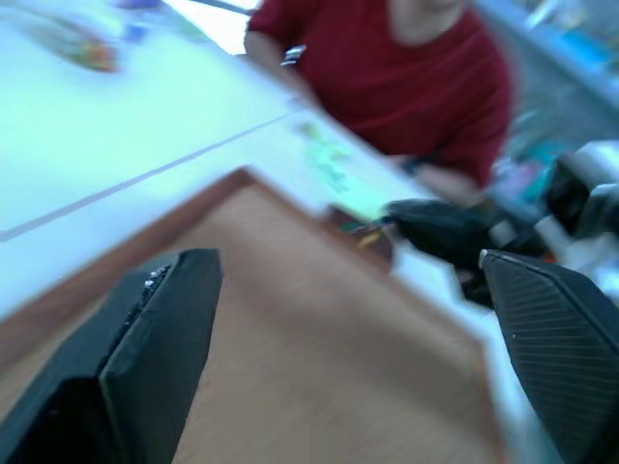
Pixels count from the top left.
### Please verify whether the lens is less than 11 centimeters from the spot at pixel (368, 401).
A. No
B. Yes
A

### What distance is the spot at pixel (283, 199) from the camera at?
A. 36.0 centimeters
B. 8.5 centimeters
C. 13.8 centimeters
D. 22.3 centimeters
A

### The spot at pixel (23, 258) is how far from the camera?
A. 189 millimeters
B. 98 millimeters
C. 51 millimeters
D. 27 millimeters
A

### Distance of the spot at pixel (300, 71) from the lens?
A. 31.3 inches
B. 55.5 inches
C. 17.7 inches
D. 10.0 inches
A

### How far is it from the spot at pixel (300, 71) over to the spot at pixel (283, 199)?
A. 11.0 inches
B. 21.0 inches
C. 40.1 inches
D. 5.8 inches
B

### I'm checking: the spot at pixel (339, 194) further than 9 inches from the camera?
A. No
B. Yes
B

